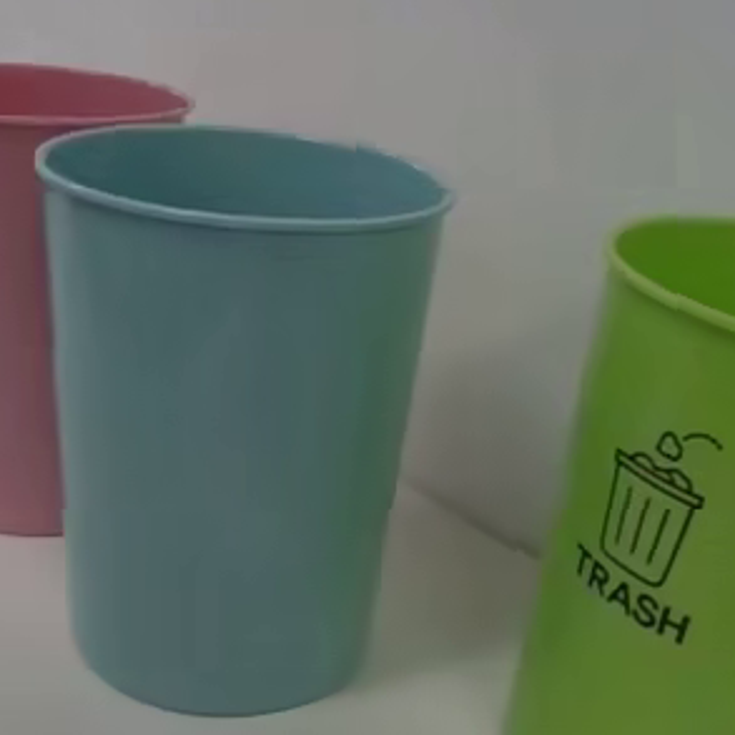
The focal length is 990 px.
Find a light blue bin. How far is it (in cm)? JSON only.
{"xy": [234, 367], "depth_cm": 34.7}
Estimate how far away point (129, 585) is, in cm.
41.5
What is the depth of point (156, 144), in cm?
43.5
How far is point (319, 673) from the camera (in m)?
0.447
